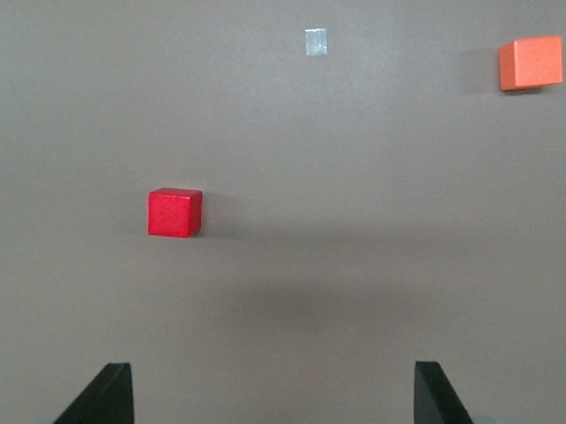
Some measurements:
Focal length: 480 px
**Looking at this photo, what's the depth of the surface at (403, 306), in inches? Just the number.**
22.9

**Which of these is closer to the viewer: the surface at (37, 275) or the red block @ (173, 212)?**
red block @ (173, 212)

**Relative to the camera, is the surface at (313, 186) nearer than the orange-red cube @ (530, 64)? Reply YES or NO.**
NO

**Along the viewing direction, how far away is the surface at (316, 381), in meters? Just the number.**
0.609

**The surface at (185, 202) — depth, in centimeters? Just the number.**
53.7

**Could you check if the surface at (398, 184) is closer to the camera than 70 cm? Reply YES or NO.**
YES

